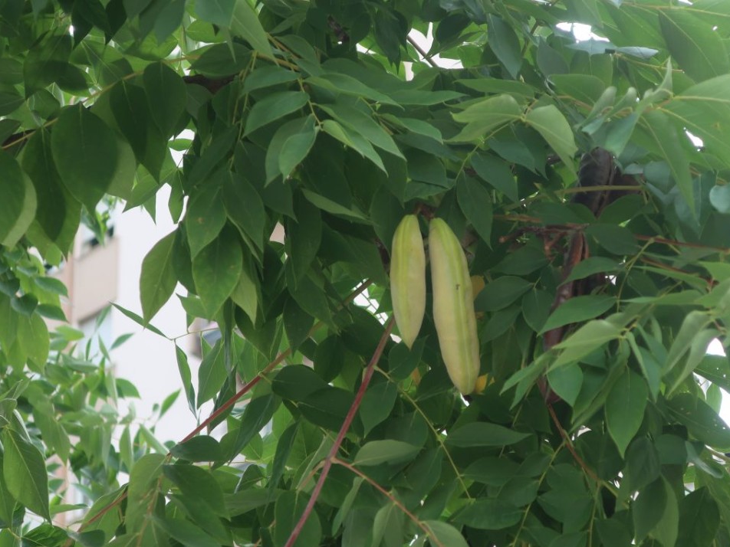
Give me the width of the pair of seed pods, please. Round it. Answer in a sentence. It measures about 2 inches.
Please tell me how long the pair of seed pods is. Round it. Tell me briefly. close to 5 inches
what is distance of the pair of seed pods to the camera
Round it. Tell me briefly. Roughly 38 inches.
